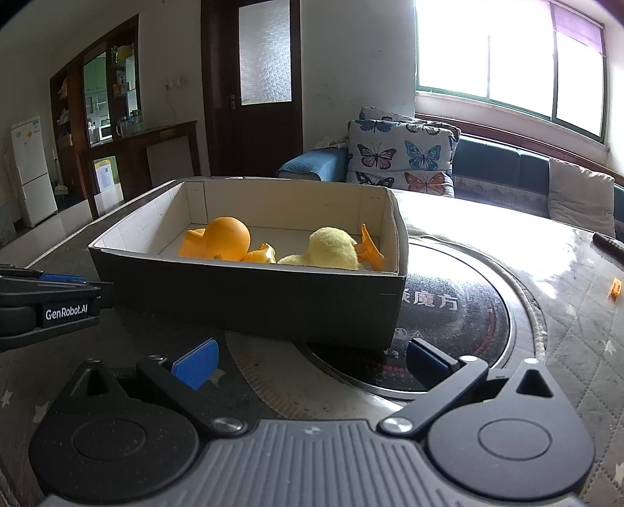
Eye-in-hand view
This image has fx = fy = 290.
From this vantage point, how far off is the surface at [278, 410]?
0.171 metres.
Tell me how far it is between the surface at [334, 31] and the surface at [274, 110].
0.825 metres.
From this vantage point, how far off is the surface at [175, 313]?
0.231 metres.
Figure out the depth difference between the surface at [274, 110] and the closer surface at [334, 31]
0.590 metres.
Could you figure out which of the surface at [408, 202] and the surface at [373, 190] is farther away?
The surface at [408, 202].
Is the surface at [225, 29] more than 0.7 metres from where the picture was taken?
Yes.
